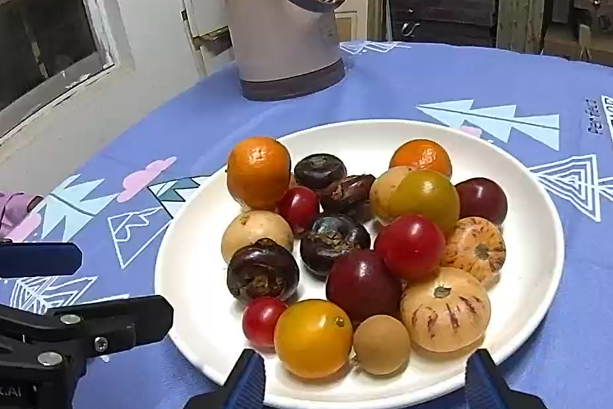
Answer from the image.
From the camera's view, to catch the red tomato at (x=411, y=243) before it topples sideways into the yellow tomato at (x=312, y=333), put the support on its left or right side?
Answer: left
Suppose the photo is turned upside down. Does the red tomato at (x=411, y=243) end up nearer the bottom than the yellow tomato at (x=312, y=333)?
Answer: yes
For an observer opposite the camera and looking at it, does the red tomato at (x=411, y=243) appear to the left of the yellow tomato at (x=312, y=333)?
Answer: yes
For the part of the white plate at (x=188, y=276) to be deleted by the crop, which half of the frame should be trimmed off, right or left?
Answer: left
If the robot collected items in top-down order as shown in the photo, which of the yellow tomato at (x=312, y=333) or the red tomato at (x=411, y=243) would be collected later?
Answer: the yellow tomato
